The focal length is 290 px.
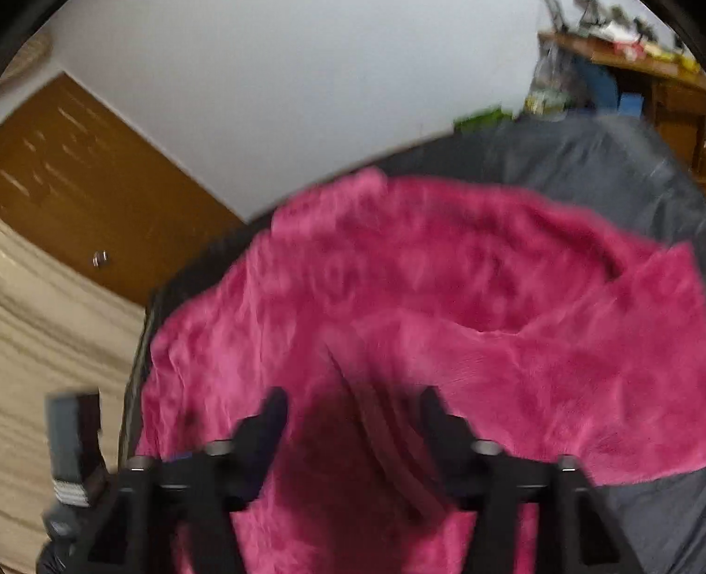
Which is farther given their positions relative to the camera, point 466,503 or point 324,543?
point 324,543

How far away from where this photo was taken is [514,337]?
184 mm

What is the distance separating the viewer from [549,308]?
0.588 ft

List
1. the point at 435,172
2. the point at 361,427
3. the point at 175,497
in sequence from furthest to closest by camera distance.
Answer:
the point at 435,172, the point at 361,427, the point at 175,497

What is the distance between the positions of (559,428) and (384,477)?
0.13m

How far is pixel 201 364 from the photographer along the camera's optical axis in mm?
348

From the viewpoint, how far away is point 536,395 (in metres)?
0.16

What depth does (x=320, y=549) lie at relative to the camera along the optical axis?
16.3 centimetres

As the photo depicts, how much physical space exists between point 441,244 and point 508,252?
6.1cm

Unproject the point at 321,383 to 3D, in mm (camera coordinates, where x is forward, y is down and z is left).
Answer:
(245, 85, 28)

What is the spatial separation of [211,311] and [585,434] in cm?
45.4

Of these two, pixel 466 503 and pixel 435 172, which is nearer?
pixel 466 503

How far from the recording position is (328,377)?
0.805 feet

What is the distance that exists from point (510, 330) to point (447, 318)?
5.2cm

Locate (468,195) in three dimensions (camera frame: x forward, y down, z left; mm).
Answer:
(243, -86, -105)

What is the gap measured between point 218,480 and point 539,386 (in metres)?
0.19

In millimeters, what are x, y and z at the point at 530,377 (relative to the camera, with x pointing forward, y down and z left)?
(164, 58, -122)

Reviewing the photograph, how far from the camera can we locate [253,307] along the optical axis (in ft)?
1.10

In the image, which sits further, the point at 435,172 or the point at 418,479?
the point at 435,172

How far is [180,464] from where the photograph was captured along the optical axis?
6.4 centimetres

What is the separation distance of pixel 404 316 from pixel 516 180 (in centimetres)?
20.2

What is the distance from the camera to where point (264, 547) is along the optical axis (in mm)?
181

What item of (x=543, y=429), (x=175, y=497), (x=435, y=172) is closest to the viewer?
(x=175, y=497)
